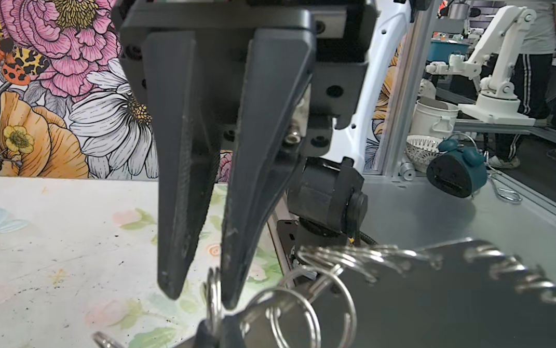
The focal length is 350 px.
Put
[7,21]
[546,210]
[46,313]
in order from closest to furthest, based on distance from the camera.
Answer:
[46,313] → [7,21] → [546,210]

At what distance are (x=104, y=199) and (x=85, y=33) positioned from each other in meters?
0.294

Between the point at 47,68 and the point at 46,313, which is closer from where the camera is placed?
the point at 46,313

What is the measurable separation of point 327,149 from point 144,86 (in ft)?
0.279

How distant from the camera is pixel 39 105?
0.616 m

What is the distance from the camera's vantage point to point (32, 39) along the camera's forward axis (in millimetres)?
568

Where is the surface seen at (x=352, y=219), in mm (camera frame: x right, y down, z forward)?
(78, 45, 415)

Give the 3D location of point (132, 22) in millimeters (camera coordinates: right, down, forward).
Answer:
(-53, -51, 115)

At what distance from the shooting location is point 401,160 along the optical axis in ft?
2.618

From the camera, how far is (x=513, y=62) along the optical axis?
3.934ft

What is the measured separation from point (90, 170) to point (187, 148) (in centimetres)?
69.3

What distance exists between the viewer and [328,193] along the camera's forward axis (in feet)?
1.294

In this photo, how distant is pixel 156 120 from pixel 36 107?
2.239 feet

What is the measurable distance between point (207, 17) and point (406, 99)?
0.704m

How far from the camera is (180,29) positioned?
4.50 inches

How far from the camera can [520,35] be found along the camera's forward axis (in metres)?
1.156

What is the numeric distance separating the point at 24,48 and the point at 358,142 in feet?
2.012

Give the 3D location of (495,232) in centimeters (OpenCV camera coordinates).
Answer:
(34.3, 8.4, 64.6)

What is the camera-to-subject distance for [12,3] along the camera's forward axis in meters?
0.538

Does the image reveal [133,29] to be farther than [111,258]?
No

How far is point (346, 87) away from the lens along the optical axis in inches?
5.57

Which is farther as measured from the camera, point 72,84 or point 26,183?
point 72,84

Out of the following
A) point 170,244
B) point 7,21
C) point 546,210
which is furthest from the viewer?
point 546,210
